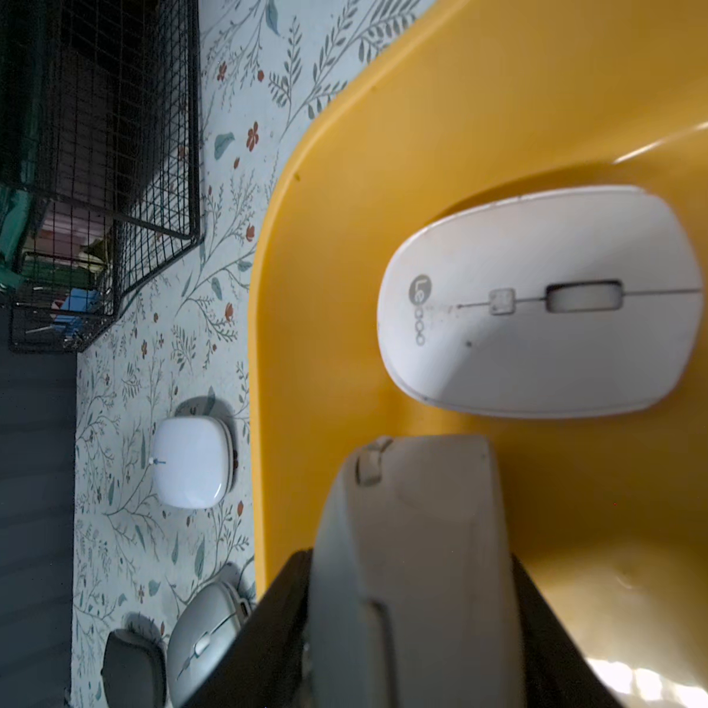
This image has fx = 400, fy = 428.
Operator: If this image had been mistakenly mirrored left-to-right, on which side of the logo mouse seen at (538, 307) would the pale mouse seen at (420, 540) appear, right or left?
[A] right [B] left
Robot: A
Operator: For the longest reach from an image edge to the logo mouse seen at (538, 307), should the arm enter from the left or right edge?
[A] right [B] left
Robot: B
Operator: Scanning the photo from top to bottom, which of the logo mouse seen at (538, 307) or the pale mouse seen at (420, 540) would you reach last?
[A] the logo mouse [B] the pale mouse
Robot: B
